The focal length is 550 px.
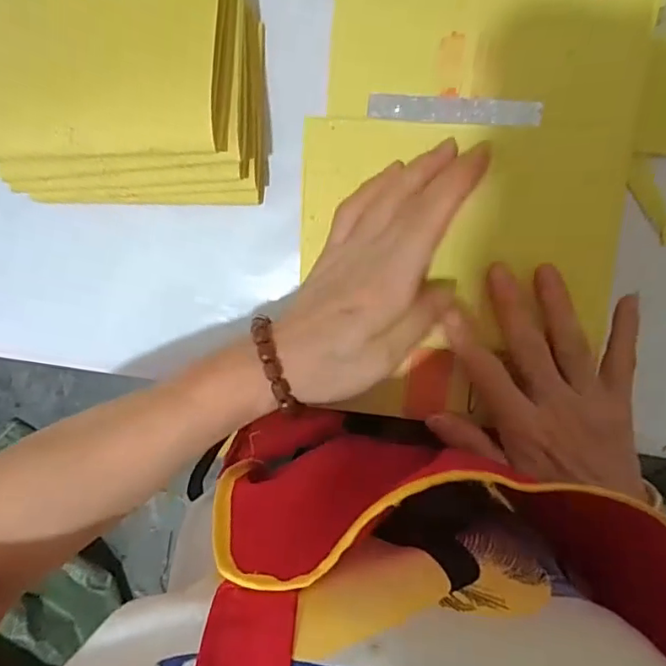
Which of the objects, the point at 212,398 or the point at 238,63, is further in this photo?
the point at 238,63

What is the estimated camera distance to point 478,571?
0.612ft

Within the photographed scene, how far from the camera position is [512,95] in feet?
0.938

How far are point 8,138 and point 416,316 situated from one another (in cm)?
26.5

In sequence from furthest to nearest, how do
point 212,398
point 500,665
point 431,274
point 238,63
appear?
point 238,63 → point 431,274 → point 212,398 → point 500,665

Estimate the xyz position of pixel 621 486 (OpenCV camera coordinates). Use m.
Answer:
(0.147, 0.078, 0.279)

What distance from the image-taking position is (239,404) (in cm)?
26.5

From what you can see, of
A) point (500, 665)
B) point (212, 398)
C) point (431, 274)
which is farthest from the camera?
point (431, 274)

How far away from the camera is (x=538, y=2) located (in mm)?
275

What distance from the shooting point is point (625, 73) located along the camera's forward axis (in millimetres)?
273

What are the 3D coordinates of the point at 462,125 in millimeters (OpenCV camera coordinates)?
(68, -108, 288)

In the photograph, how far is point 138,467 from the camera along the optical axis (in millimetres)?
285

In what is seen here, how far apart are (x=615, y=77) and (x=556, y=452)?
190 millimetres

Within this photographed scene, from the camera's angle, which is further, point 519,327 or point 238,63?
point 238,63

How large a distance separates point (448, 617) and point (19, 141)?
0.341 metres

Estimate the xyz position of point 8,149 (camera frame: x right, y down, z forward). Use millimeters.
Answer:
(-195, -110, 333)

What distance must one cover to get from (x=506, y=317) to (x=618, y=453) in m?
0.090

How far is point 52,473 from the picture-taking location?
0.912 ft

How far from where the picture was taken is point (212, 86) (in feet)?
1.025

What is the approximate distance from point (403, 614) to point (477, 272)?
0.181 m

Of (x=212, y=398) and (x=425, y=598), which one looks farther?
(x=212, y=398)

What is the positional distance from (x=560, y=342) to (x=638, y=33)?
15.5cm

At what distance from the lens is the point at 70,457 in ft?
0.919
